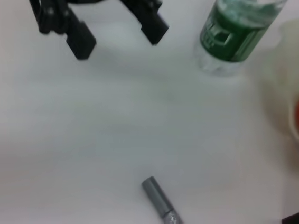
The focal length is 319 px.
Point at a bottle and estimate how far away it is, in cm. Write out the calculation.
Pixel: (241, 23)
Opposite edges: (216, 0), (268, 27)
Apparent size = sqrt((268 - 216)^2 + (27 - 0)^2) = 59 px
Actual size: about 5.5 cm
Depth = focal length * actual size / apparent size = 319 * 5.5 / 59 = 29.7 cm
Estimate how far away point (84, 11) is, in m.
0.394
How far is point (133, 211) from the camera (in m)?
0.272
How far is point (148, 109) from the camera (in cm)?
33.0
